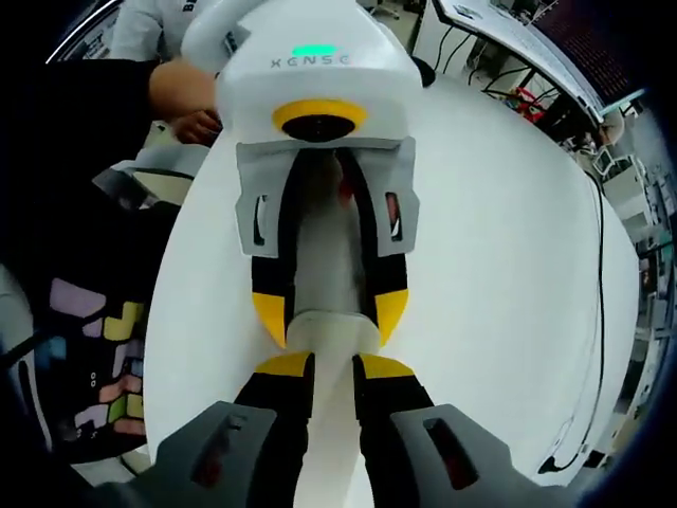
The distance of the point at (x=483, y=249) from the tabletop at (x=496, y=275) is about 0.027 meters.
Relative to the camera, the tabletop at (x=496, y=275) sits at a depth of 0.159 meters.
The camera's distance to the point at (x=270, y=184) comes out to 0.106 meters.
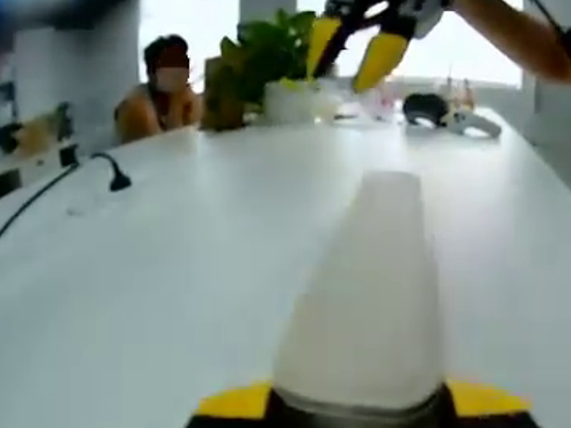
The distance of the point at (x=278, y=85) from the white counter at (x=80, y=323) is about 0.879 meters.
Relative to the camera, the green plant at (x=260, y=55) sits at a depth of 0.935 meters.
The camera's distance to the point at (x=242, y=306) comes out to 0.179 meters.
